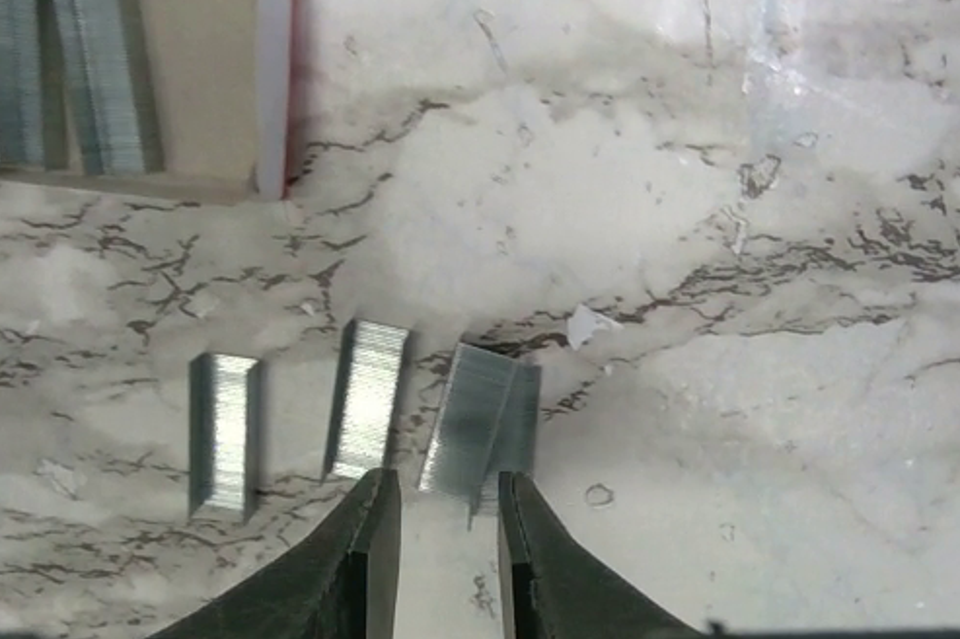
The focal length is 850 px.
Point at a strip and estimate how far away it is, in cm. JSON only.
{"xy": [221, 373], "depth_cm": 17.9}
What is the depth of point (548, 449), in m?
0.179
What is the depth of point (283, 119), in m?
0.155
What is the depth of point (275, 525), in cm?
19.0
